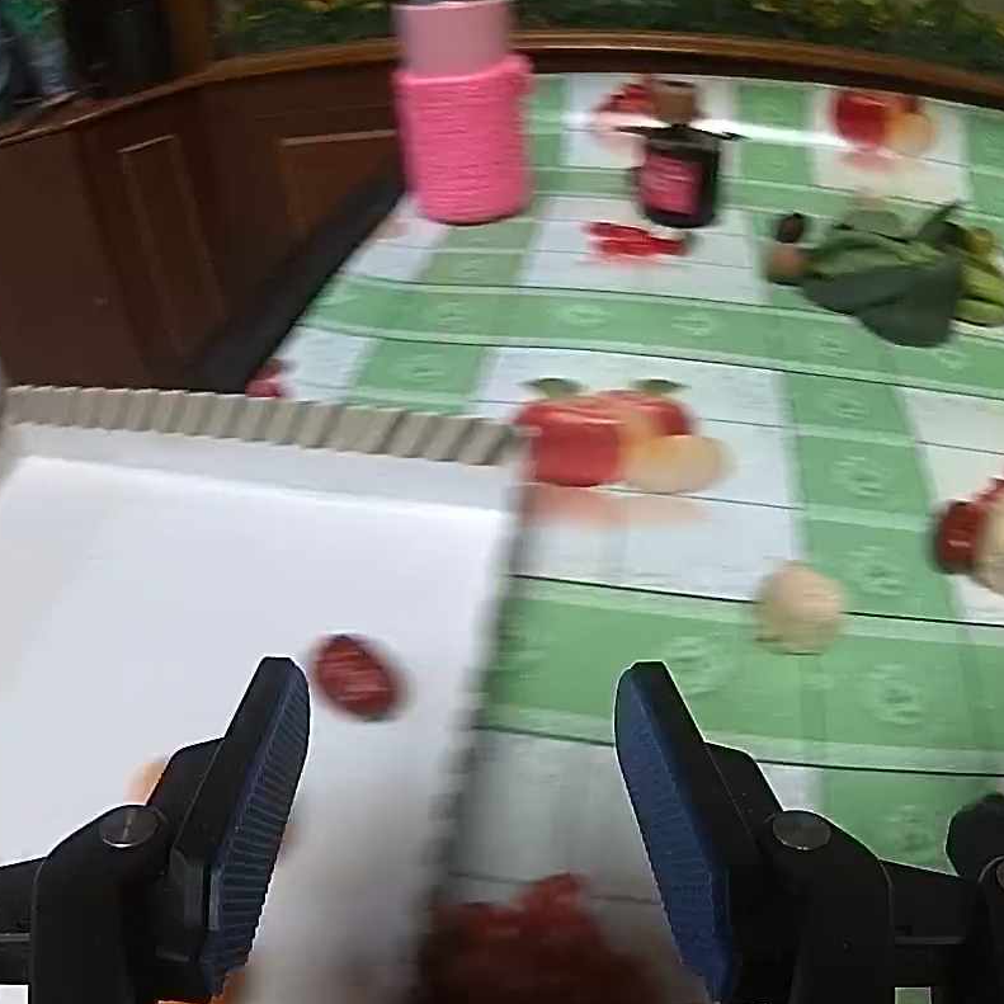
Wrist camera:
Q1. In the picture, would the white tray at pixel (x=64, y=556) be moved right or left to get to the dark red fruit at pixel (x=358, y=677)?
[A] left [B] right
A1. [B]

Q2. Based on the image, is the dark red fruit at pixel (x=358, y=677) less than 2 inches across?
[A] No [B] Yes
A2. [B]

